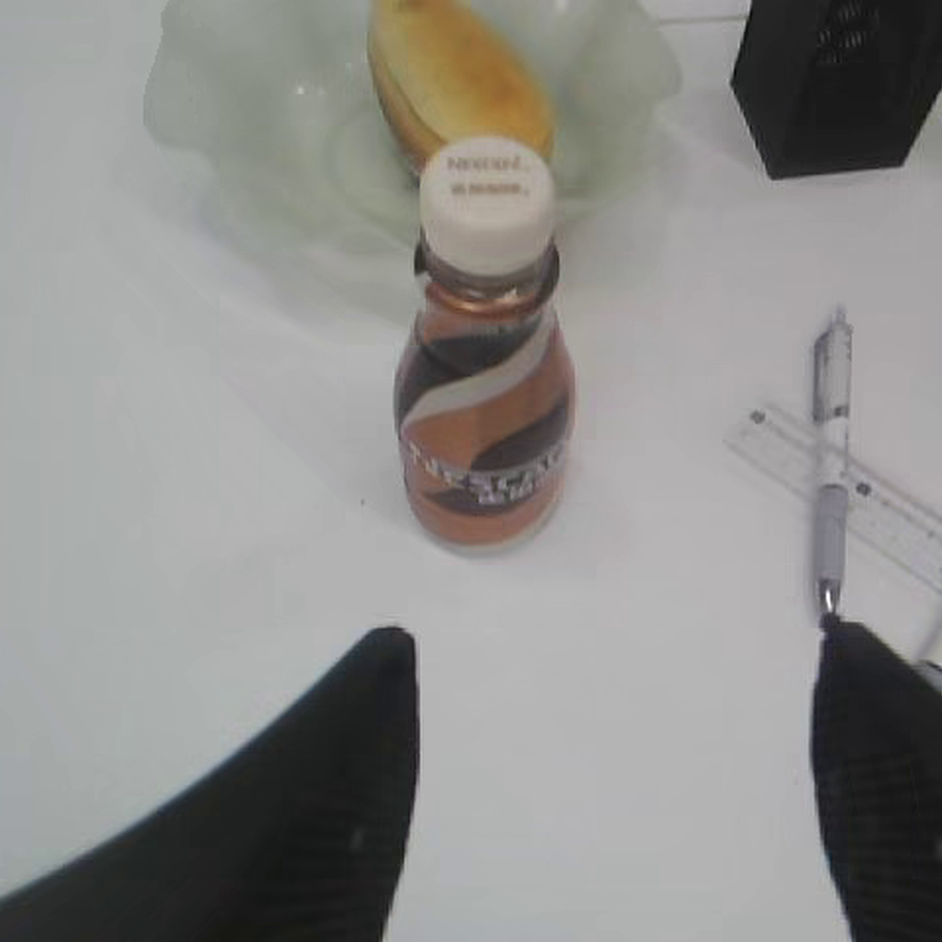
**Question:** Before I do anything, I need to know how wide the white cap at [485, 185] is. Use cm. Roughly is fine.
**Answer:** 3 cm

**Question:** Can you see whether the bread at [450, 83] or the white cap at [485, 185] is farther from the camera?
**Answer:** the bread

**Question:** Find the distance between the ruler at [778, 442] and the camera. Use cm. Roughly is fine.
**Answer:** 39 cm

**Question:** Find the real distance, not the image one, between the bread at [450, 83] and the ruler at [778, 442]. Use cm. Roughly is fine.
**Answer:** 20 cm

